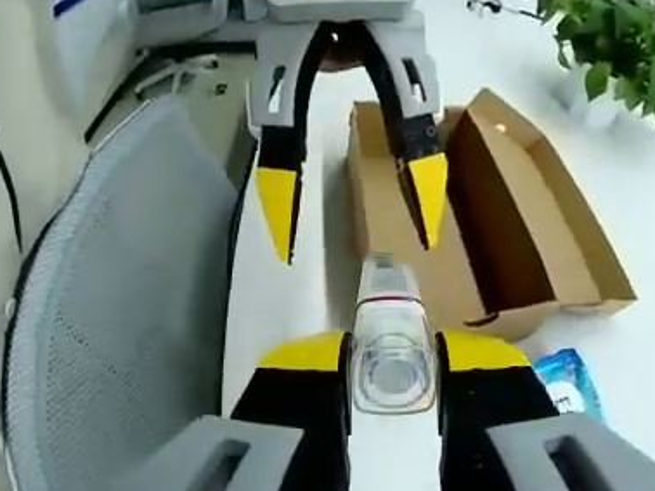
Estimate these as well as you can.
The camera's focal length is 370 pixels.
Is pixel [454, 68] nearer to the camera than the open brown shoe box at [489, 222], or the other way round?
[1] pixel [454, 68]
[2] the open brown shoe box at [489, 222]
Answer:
2
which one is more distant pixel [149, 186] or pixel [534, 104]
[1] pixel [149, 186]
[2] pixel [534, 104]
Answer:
2
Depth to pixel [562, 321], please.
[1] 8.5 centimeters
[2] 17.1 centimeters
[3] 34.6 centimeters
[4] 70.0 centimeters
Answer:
3
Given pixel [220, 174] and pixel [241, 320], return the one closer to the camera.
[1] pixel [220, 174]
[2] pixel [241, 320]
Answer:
2
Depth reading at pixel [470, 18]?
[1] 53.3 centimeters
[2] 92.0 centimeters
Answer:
2
